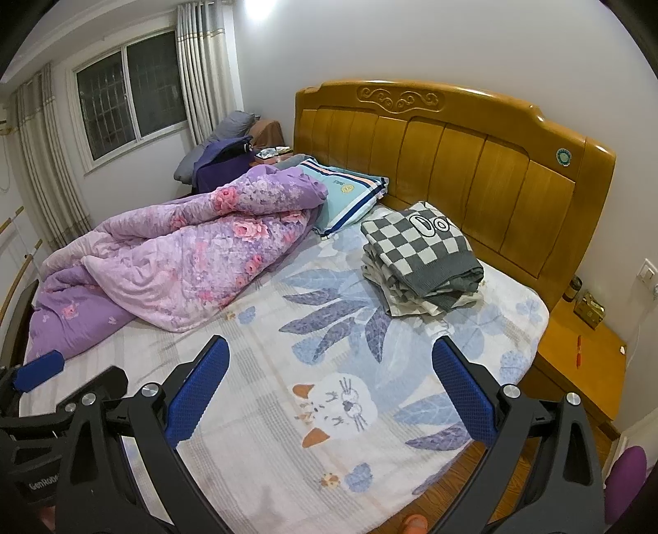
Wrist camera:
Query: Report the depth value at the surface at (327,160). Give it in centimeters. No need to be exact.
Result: It's roughly 153 centimeters from the lens.
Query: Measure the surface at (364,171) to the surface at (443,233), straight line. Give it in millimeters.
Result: The distance is about 717 millimeters.
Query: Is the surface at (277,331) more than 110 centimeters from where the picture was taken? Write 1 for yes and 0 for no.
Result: 0
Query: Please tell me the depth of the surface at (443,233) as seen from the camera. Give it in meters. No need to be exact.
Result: Approximately 0.69 meters.
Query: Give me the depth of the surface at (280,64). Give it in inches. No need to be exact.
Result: That's 68 inches.
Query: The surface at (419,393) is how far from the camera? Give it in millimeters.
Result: 527 millimeters or so.
